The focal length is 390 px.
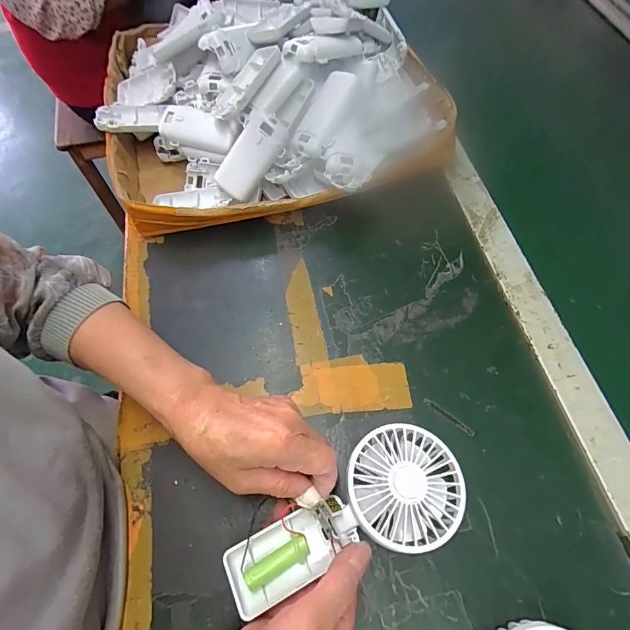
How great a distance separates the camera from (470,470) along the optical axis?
0.343 meters

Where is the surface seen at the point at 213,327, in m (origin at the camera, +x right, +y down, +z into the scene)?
(-0.105, 0.012, 0.405)

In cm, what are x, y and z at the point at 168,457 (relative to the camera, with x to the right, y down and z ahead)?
(-12.9, 12.5, 34.9)

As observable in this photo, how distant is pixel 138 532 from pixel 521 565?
30.7 centimetres

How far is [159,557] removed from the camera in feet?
1.034

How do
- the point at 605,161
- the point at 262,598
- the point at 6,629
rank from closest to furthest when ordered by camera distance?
the point at 6,629 < the point at 262,598 < the point at 605,161

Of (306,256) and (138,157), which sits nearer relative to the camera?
(306,256)

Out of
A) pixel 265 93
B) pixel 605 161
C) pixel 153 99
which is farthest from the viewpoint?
pixel 605 161

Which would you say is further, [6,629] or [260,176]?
[260,176]

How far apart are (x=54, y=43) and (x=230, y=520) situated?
0.752 meters

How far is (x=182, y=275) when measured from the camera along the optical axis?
0.441 meters

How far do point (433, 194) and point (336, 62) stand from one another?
0.186 m

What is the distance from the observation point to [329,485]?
0.288 meters

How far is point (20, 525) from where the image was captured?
0.224 meters

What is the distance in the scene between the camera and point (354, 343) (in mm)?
397

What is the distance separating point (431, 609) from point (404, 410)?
0.149 meters

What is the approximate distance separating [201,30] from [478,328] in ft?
1.488

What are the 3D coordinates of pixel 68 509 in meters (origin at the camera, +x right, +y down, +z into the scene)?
(-0.157, 0.123, 0.254)

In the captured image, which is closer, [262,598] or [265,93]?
[262,598]

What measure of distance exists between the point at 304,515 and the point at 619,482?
26.4 centimetres

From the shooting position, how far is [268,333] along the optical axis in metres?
0.402

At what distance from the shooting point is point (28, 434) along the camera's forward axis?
242 millimetres

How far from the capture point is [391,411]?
0.367m
